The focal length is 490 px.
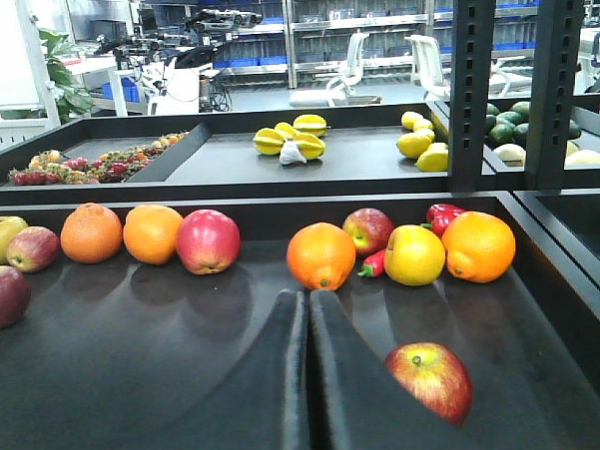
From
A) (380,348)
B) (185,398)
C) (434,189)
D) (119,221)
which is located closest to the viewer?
(185,398)

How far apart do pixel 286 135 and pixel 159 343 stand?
842 mm

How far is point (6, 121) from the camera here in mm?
1568

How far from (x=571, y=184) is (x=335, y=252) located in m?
0.489

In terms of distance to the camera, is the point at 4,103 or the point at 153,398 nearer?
the point at 153,398

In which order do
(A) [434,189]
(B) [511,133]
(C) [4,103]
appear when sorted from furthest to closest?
(C) [4,103], (B) [511,133], (A) [434,189]

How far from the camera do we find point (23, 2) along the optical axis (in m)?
1.421

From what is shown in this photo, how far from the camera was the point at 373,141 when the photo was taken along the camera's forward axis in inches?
55.38

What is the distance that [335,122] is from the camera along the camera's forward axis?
156.8 centimetres

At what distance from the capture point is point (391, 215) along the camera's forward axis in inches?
32.16

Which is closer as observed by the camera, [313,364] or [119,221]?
[313,364]

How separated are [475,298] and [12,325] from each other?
60.2 cm

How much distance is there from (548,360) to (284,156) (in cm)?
83.0

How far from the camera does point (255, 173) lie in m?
1.209

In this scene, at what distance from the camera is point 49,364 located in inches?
22.83

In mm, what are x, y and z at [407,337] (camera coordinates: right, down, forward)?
(124, 130, 578)

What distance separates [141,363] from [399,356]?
30.1cm

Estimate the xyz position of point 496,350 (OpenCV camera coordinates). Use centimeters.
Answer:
(21.5, 13.7, 54.8)

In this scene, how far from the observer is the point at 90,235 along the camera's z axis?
778mm

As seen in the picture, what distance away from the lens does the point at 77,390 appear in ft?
1.758

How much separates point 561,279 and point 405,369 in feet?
0.829

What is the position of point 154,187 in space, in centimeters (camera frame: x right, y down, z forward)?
(-27.9, -7.3, 94.7)

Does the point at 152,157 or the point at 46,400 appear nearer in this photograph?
the point at 46,400
